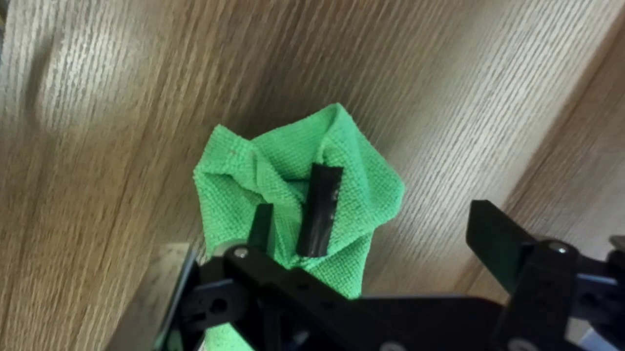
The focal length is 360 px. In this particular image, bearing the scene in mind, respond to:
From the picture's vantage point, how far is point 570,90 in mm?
230

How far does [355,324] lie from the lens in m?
0.077

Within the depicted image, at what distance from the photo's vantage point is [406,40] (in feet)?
0.646

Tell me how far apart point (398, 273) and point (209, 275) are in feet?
0.601

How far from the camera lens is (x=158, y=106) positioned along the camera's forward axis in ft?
0.608

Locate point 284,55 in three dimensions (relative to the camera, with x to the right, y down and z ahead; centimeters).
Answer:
(-1.5, -6.3, 18.7)

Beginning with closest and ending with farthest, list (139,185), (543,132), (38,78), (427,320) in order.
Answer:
1. (427,320)
2. (38,78)
3. (139,185)
4. (543,132)

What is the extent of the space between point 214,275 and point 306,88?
0.119 m

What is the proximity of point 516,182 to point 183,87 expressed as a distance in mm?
223

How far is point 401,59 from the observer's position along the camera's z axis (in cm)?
20.0

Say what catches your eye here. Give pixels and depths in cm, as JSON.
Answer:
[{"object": "short black strip", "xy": [319, 212], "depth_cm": 16.1}]

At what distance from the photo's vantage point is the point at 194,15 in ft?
0.564

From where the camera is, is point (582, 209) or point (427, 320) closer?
point (427, 320)

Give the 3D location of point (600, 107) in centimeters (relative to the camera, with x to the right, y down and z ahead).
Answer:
(19.0, -4.6, 23.8)

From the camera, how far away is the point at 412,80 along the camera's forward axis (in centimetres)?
20.7

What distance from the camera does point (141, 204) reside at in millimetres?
205

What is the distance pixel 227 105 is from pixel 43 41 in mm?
86

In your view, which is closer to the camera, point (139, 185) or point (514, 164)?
point (139, 185)
